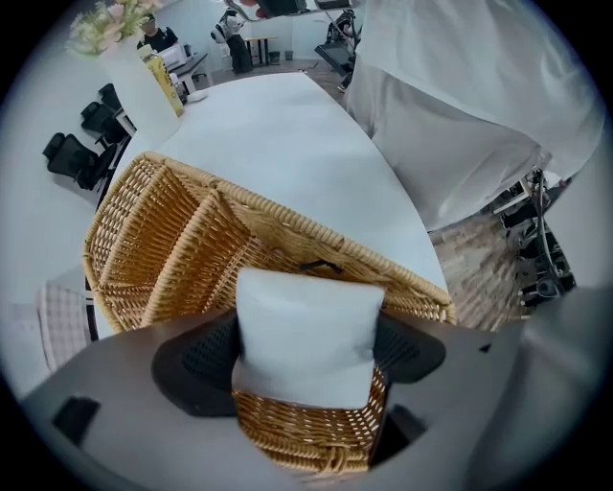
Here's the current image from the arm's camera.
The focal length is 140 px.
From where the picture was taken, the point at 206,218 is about 8.0 cm away.
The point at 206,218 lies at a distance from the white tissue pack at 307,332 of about 9.1 cm.
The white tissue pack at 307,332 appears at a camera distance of 7.0 cm.
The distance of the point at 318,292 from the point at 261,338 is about 4.1 cm.
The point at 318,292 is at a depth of 7.2 cm.
